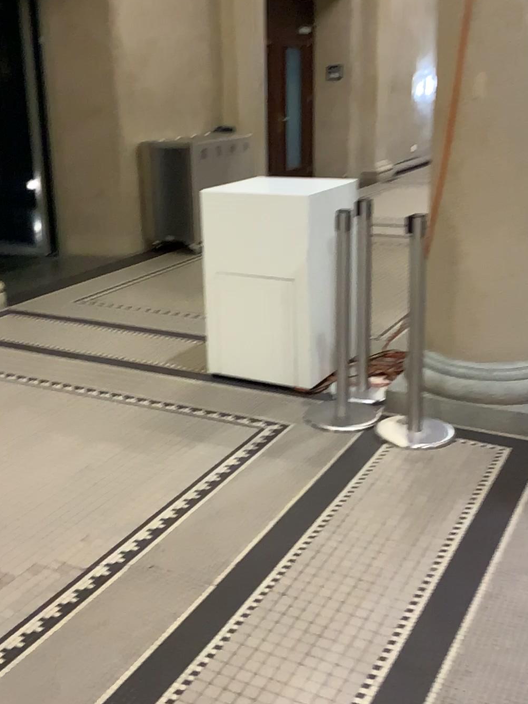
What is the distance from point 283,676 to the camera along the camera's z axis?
2251 millimetres

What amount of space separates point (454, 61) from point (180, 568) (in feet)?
7.55

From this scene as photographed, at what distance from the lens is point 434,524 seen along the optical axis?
9.71ft

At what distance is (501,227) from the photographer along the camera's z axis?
3594 millimetres

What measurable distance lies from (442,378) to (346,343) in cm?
67

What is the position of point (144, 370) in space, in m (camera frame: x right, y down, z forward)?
(-0.64, 0.10, 4.49)

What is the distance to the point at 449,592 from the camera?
2.60m

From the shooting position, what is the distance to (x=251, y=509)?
3.08 meters

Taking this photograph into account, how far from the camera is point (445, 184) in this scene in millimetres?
3558

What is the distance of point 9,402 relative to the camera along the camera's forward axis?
408 cm

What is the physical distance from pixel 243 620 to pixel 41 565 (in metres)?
0.71

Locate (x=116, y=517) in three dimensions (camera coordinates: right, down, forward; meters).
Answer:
(-0.53, 0.59, 3.03)

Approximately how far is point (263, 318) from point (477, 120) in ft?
4.62

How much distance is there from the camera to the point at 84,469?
11.1ft

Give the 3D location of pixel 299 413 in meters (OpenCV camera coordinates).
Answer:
(0.16, 0.28, 3.93)

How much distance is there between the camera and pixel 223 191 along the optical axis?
4170 millimetres

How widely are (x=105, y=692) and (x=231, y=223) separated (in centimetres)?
252
